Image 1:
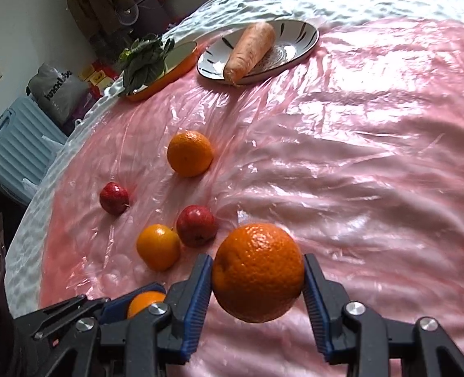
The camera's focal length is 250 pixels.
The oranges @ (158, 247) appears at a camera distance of 199 millimetres.
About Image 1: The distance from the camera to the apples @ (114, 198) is 259 millimetres.
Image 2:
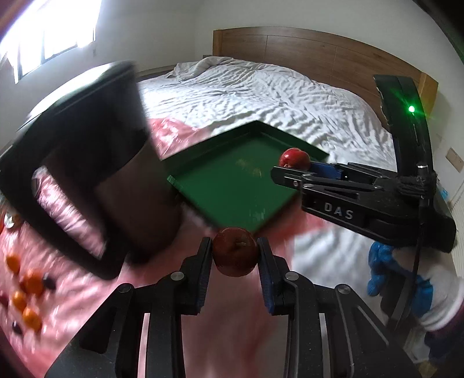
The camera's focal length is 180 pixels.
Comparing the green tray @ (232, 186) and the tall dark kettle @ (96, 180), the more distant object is the green tray.
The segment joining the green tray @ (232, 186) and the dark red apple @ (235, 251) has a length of 230 millimetres.
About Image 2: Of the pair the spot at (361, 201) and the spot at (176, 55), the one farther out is the spot at (176, 55).
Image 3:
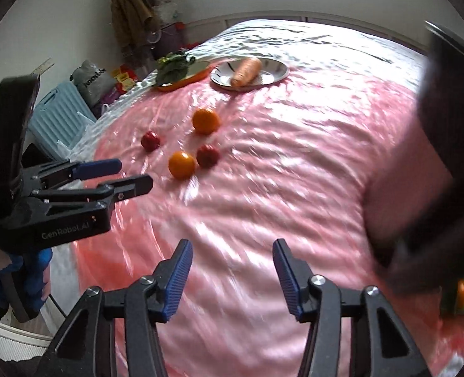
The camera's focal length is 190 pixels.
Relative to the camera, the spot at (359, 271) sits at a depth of 154 millimetres.
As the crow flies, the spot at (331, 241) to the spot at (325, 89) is 304 millimetres.
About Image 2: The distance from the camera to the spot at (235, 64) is 977 millimetres.
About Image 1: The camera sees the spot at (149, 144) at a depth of 300 millimetres.
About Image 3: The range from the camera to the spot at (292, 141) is 258 millimetres.
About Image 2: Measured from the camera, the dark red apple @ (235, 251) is 98 millimetres away.
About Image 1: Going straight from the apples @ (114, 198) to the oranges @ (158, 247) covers 99 millimetres.
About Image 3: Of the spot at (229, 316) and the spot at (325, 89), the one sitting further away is the spot at (325, 89).
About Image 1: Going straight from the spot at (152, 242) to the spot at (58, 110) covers 1484 millimetres.
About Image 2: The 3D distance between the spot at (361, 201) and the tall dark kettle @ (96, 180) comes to 194 millimetres.
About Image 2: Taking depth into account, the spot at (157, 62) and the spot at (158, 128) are 1722 millimetres apart.
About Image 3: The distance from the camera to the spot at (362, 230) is 190 millimetres.
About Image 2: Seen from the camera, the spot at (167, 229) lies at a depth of 230 millimetres.
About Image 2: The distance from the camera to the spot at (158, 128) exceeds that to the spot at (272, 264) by 362 millimetres.
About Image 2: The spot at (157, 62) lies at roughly 1424 millimetres from the camera.
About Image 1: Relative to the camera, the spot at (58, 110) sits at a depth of 1200 millimetres.
